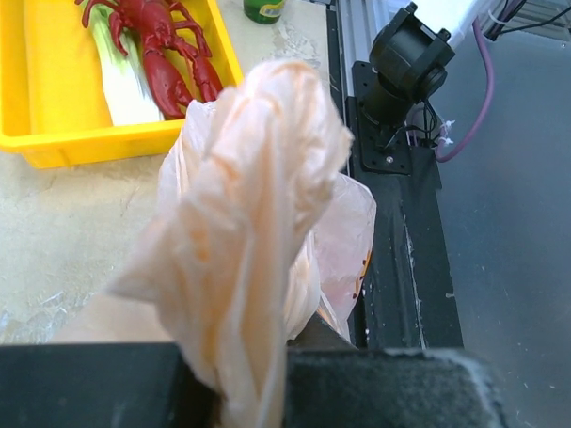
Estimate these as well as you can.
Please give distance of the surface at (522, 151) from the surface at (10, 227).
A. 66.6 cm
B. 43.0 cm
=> A
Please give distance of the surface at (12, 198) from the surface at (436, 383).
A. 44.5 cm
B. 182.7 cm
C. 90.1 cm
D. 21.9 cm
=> A
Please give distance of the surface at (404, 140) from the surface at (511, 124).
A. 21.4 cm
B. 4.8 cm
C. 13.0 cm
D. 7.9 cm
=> A
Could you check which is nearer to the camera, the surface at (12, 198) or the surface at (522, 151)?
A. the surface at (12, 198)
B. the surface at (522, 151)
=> A
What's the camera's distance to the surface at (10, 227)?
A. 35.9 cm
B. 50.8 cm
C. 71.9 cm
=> A
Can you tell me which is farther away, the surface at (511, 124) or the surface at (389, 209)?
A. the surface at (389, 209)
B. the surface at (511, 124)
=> B
